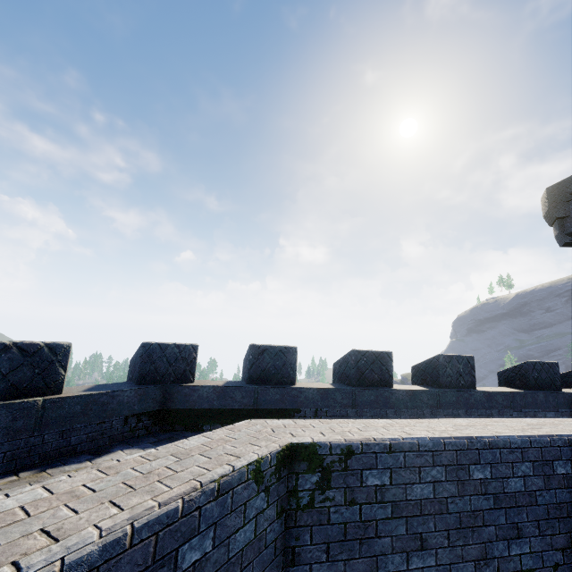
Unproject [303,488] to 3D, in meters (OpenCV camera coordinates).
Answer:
(0.21, 2.38, 3.37)

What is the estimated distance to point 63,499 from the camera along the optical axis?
200cm

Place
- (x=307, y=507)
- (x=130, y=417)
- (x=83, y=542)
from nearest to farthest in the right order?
(x=83, y=542) < (x=307, y=507) < (x=130, y=417)

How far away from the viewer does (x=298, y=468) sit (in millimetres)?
3393

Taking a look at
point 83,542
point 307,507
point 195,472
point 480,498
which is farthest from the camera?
point 480,498

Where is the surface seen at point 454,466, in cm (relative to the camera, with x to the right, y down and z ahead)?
(227, 244, 386)

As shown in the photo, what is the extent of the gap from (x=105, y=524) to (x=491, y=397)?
1046 cm

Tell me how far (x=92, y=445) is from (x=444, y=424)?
20.7 ft

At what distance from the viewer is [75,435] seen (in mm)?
5168

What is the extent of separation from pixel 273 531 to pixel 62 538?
218cm

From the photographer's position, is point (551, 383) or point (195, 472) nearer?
point (195, 472)

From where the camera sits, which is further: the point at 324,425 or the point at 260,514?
the point at 324,425

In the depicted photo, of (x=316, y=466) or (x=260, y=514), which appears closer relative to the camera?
(x=260, y=514)

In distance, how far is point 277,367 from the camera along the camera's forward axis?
25.5 feet

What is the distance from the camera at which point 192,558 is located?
218cm

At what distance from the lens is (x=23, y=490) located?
82.0 inches

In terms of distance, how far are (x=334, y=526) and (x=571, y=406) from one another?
10.9 meters

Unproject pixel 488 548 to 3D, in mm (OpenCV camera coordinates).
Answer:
(2667, 3456, 3768)

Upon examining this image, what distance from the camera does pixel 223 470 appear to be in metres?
2.56

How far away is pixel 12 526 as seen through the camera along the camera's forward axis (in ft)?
5.55

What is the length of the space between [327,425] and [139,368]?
15.3 ft

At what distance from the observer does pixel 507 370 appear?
10469 millimetres

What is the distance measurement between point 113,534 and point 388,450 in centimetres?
313
